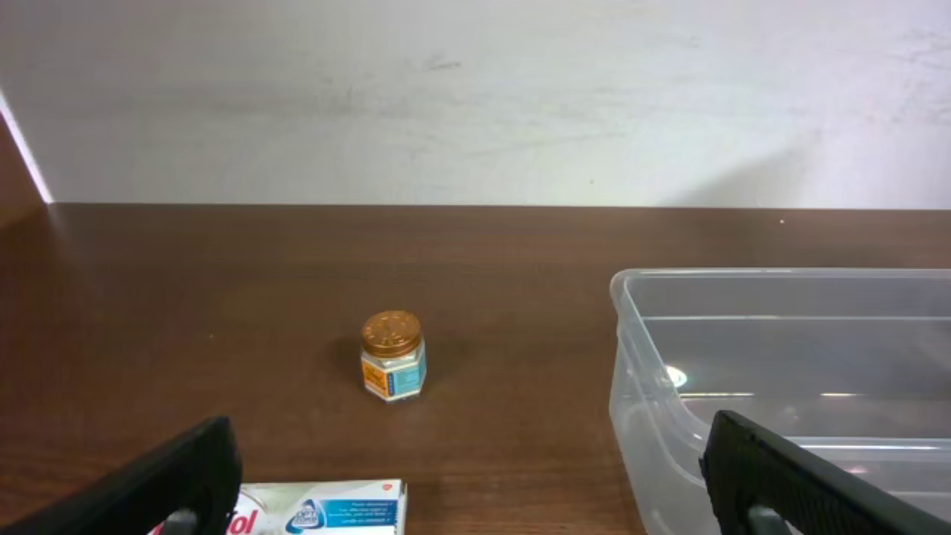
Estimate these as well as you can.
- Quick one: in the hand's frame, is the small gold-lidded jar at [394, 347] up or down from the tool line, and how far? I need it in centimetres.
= 11.4 down
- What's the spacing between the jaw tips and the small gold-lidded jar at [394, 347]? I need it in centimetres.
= 22.9
